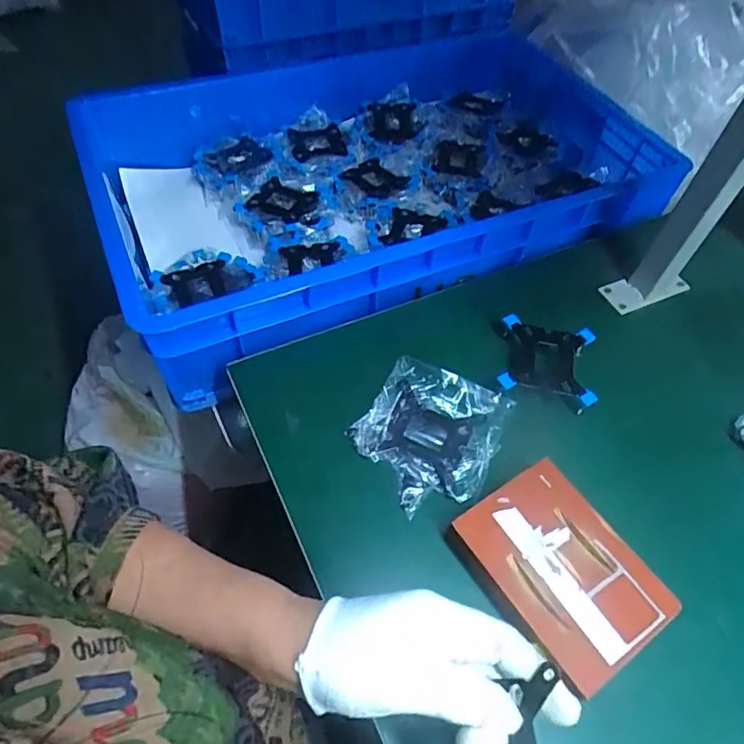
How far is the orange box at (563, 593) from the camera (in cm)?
40.0
